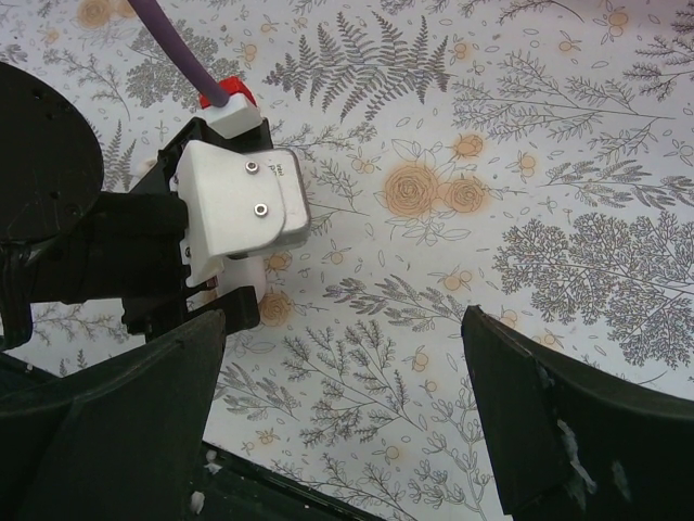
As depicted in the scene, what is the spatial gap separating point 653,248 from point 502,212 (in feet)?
0.339

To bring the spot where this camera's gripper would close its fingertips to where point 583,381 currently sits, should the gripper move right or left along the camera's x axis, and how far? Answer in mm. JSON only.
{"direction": "right", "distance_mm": 49}

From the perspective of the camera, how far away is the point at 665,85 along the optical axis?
0.306 m

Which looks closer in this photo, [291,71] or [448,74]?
[448,74]

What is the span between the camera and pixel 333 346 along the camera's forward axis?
0.323m

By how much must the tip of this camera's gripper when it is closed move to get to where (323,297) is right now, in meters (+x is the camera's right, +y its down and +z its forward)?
(-0.017, 0.006, 0.181)

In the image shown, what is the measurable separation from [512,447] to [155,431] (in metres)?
0.086

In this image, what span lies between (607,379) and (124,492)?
0.101m

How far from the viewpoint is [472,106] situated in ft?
1.084

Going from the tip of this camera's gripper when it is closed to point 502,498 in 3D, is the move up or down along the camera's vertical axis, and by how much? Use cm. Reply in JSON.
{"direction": "down", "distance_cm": 4.3}

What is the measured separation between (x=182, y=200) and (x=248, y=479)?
8.89 inches

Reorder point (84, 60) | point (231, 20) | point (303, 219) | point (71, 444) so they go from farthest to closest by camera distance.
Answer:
point (84, 60) → point (231, 20) → point (303, 219) → point (71, 444)

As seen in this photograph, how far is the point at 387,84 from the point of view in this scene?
347 mm

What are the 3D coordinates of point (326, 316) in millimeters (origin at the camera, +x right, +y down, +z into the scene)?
(-16, 39, 328)

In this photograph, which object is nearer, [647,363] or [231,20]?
[647,363]

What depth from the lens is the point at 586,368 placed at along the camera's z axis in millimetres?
95

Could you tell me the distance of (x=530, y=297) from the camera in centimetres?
30.2

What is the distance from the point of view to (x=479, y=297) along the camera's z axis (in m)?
0.309

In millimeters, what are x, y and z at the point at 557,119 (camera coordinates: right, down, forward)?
(158, -109, 317)

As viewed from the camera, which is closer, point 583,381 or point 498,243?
point 583,381

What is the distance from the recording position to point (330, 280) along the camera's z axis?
33.1cm

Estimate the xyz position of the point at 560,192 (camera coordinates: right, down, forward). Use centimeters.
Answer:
(15.5, -5.3, 30.9)

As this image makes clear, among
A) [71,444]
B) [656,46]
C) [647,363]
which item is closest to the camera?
[71,444]

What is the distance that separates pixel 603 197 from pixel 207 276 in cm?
27.5

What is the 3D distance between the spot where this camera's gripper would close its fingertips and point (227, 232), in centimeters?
6.4

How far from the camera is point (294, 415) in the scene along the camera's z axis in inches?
12.64

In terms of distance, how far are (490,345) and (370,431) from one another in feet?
0.696
